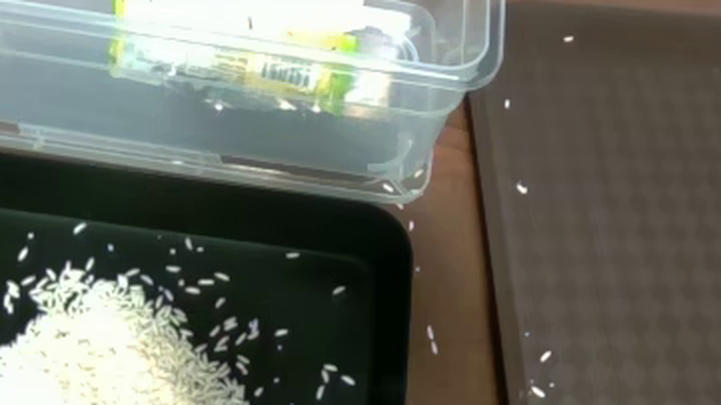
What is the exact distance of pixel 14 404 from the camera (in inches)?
10.66

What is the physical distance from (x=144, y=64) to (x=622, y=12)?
1.020 ft

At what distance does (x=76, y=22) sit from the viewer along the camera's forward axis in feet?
0.830

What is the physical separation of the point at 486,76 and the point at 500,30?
1.04 inches

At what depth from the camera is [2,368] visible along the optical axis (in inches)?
10.93

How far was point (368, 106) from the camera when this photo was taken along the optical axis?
28.5 cm

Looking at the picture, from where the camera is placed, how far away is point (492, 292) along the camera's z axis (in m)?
0.335

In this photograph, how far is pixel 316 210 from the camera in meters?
0.309

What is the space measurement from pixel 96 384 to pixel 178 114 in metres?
0.130

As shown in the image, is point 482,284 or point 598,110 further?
point 598,110

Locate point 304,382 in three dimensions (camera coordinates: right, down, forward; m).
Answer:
(-0.026, 0.083, 0.295)

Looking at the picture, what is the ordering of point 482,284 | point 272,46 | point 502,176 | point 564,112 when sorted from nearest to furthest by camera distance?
1. point 272,46
2. point 482,284
3. point 502,176
4. point 564,112

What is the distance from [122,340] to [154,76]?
0.393ft

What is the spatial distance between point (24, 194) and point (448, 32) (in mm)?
228

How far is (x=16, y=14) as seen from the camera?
0.828 ft

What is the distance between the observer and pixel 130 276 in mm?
307

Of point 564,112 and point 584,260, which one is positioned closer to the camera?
point 584,260

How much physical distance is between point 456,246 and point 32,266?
211 millimetres

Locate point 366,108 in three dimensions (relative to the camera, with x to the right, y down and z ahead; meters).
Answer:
(0.002, -0.041, 0.287)

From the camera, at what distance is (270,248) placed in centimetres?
32.5

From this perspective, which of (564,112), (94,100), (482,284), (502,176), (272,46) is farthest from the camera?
(564,112)

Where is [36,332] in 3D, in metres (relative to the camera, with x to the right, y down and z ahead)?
(-0.148, 0.059, 0.287)
